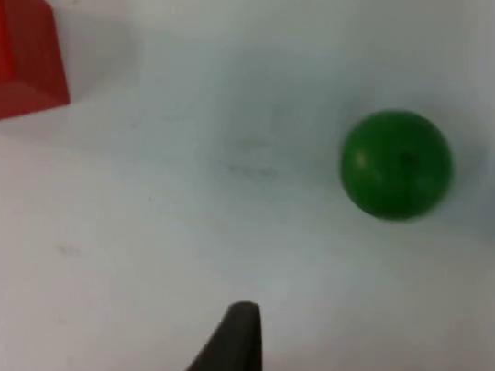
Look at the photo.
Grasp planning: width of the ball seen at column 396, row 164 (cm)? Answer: Around 4.5 cm
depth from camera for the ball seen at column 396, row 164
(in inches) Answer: Around 8.3 in
